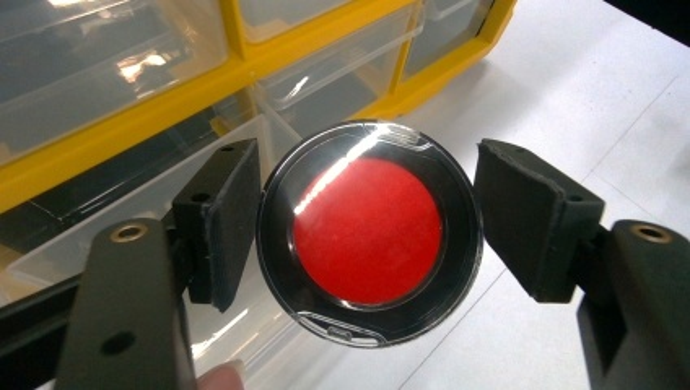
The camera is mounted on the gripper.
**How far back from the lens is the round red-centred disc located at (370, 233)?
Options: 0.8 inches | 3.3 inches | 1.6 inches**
3.3 inches

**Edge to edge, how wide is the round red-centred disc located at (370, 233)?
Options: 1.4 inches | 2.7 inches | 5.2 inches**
1.4 inches

